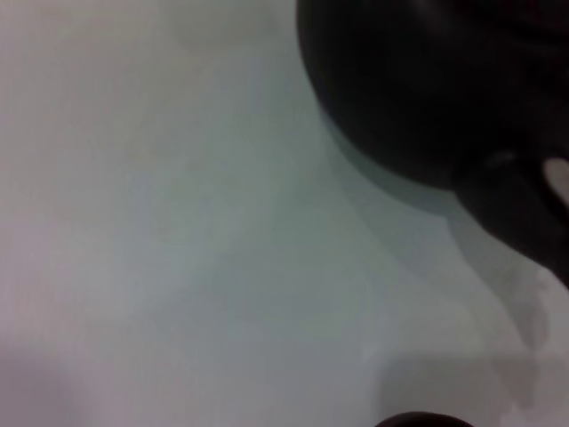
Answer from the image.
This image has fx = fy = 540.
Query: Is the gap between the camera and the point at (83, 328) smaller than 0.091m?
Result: no
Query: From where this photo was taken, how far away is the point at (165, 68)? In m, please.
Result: 0.23m
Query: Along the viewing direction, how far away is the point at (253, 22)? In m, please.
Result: 0.25m
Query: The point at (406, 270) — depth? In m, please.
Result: 0.23m
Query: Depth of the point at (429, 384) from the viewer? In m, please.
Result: 0.22m
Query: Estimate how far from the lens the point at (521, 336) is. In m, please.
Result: 0.23m
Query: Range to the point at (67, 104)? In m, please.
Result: 0.22m
